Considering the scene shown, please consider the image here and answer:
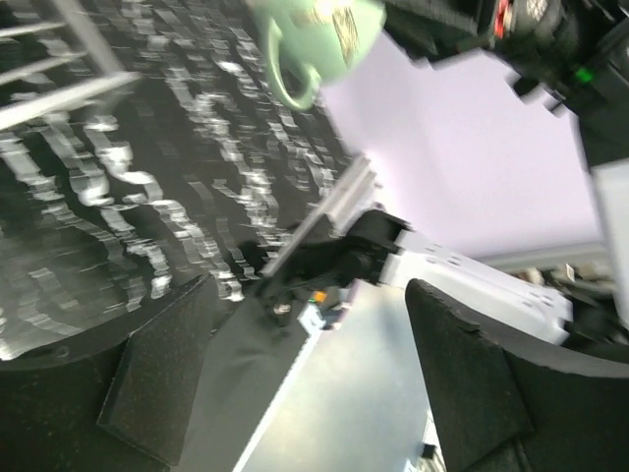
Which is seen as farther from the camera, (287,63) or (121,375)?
(287,63)

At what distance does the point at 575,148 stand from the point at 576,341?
37.9cm

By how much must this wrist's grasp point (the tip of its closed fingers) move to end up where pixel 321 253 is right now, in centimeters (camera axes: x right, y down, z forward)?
(1.0, -0.2, 35.1)

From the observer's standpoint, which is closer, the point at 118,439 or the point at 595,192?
the point at 118,439

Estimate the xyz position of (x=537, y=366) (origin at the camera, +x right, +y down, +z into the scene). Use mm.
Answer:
(40, 23, 68)

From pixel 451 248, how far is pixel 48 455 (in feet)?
2.719

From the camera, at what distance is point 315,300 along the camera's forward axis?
1.835 ft

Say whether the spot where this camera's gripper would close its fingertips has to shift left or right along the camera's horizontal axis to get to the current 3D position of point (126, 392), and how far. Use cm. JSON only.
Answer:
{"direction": "left", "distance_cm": 3.8}

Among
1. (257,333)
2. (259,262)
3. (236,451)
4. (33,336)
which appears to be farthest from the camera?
(259,262)

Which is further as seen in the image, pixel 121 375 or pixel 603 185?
pixel 603 185

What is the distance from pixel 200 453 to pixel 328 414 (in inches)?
8.32

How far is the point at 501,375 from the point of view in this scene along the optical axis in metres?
0.076

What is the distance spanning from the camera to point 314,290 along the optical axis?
53.9 cm

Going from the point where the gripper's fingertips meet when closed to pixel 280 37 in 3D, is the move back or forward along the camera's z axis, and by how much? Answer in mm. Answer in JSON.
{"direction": "forward", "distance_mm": 63}

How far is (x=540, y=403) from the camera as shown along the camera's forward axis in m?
0.064

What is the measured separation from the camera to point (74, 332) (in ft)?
1.011

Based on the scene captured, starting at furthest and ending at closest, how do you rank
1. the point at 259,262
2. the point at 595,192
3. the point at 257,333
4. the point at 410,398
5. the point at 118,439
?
the point at 410,398
the point at 259,262
the point at 257,333
the point at 595,192
the point at 118,439

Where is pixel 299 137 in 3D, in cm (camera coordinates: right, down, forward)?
(-2.6, -16.0, 59.9)

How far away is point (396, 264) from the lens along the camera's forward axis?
1.411ft

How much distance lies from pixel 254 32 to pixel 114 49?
23.7 centimetres

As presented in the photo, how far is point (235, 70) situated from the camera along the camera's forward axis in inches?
20.13

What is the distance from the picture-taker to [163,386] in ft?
0.326

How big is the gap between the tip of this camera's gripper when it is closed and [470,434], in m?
0.075

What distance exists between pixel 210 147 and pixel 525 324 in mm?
396

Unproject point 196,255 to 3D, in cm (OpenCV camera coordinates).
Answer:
(-12.9, 1.7, 41.3)

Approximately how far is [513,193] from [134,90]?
62.8 centimetres

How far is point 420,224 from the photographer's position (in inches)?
32.06
